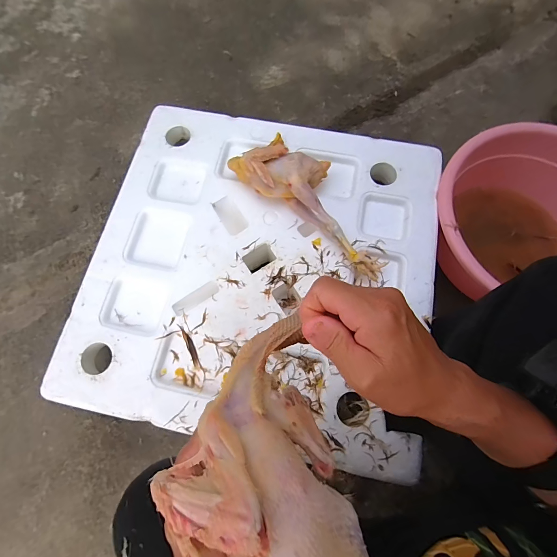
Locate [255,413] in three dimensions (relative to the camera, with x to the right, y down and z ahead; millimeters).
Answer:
(-15, 86, 199)

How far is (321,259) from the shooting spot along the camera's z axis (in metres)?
0.57

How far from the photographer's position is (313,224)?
1.919 ft

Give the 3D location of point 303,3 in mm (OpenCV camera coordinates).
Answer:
(79, -884, 999)

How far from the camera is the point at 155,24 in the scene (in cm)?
96.6

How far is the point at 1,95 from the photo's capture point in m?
0.88

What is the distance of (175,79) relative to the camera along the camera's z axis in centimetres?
88.8

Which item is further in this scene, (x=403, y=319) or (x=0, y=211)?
(x=0, y=211)

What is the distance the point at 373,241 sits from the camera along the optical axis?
581mm

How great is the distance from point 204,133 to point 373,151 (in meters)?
0.36

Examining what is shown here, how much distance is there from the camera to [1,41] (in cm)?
93.5

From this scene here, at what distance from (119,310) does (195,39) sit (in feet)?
2.87

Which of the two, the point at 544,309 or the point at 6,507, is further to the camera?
the point at 6,507

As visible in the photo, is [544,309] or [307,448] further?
[544,309]

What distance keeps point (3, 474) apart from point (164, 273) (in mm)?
509

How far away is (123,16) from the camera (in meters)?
0.98

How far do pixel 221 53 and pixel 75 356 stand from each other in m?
0.91

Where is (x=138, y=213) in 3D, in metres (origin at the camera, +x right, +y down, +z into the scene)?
(-0.275, -0.128, 0.610)

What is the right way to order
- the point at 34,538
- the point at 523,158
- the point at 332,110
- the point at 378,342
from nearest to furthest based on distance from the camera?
the point at 378,342, the point at 34,538, the point at 523,158, the point at 332,110

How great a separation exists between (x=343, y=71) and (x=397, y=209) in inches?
22.14

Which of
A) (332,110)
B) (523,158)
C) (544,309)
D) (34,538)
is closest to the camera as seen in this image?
(544,309)

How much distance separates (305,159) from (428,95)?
1.930 feet

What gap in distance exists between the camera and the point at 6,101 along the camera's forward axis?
2.875ft
